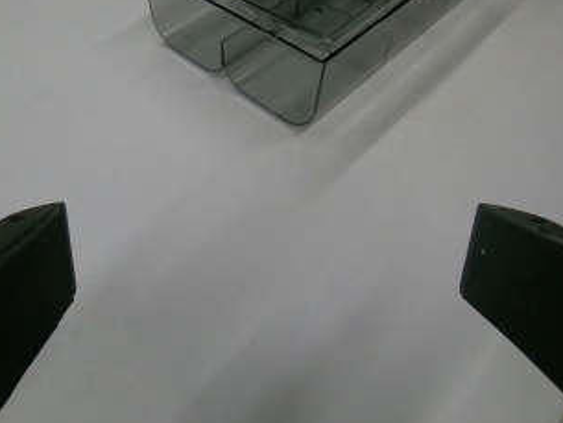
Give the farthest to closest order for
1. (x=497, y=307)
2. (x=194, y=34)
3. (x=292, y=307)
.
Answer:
(x=194, y=34) > (x=292, y=307) > (x=497, y=307)

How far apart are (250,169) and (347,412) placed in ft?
0.363

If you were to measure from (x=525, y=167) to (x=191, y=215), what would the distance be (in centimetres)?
16.1

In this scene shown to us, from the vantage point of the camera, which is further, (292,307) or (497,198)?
(497,198)

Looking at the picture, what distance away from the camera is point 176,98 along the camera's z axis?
215 mm

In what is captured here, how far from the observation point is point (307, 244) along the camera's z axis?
0.569 ft

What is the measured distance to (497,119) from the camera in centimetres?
22.1

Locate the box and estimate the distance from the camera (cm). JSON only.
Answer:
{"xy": [281, 54], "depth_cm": 17.7}

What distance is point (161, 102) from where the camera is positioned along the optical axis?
0.697 feet

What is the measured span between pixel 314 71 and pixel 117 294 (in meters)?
0.123

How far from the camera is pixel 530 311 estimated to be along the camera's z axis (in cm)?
8.3

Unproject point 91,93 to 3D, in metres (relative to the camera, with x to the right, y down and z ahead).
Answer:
(-0.106, -0.066, 0.213)

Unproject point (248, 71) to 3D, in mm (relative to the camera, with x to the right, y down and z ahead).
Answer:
(-17, -71, 203)

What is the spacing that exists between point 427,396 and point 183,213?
119 millimetres

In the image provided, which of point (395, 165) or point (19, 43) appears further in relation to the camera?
point (19, 43)

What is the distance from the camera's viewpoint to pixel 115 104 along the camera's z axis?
0.688 feet

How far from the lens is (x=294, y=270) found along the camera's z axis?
16.7 centimetres

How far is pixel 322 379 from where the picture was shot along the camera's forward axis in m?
0.145
